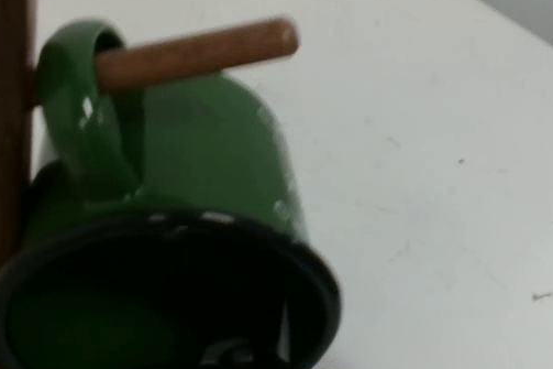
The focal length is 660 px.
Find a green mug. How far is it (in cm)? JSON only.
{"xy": [150, 171], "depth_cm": 15.4}
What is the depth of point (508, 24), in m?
0.557
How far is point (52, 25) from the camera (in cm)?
37.2
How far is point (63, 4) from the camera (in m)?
0.384
